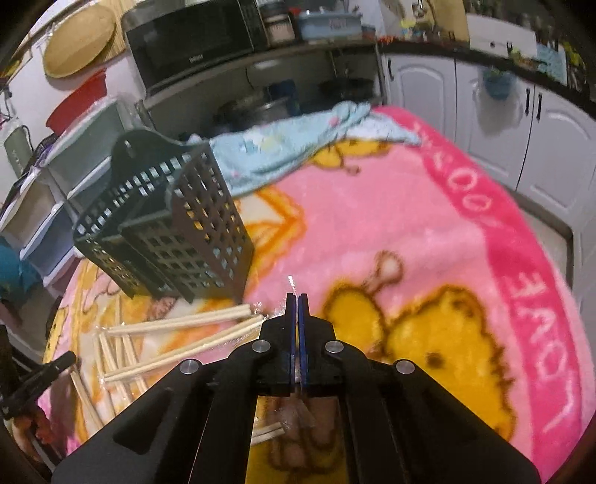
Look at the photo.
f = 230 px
am i right that the spot at (438, 295) is further from camera than the spot at (211, 76)
(yes/no)
no
Estimate the camera's range to the spot at (241, 73). (in cm)
89.9
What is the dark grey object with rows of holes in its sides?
It is a plastic basket.
the depth at the blanket at (372, 231) (cm)?
21.0
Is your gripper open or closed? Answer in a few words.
It looks closed.
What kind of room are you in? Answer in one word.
Kitchen
how much farther is the spot at (403, 144) compared to the spot at (447, 338)
(in cm)
18.4
